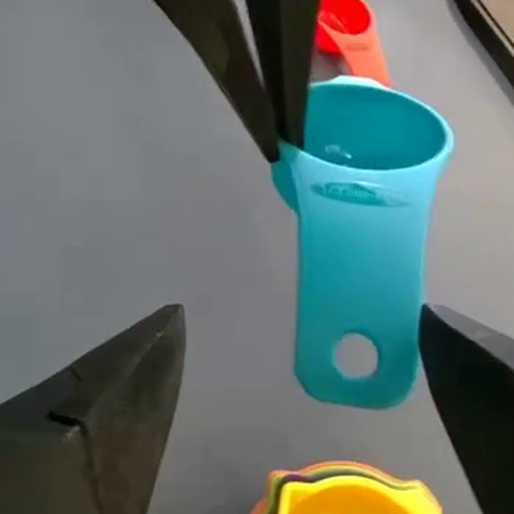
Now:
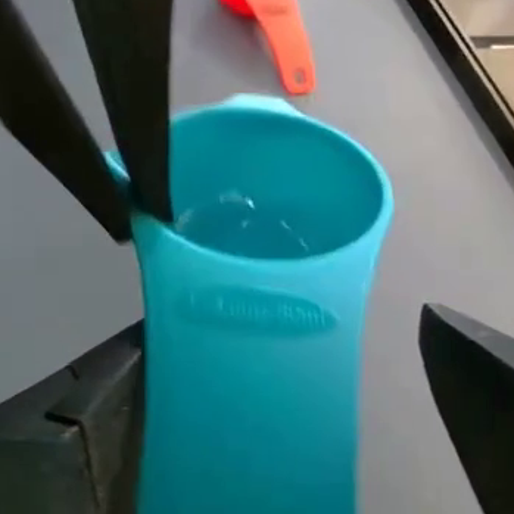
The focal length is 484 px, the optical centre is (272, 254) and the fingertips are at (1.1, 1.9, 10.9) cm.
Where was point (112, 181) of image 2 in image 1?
[268, 121]
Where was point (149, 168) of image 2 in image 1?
[292, 114]
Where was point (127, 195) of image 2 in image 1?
[275, 132]
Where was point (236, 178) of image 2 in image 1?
[338, 135]
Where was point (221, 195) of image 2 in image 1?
[327, 146]
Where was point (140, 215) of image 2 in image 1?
[284, 143]
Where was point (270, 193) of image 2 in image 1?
[362, 146]
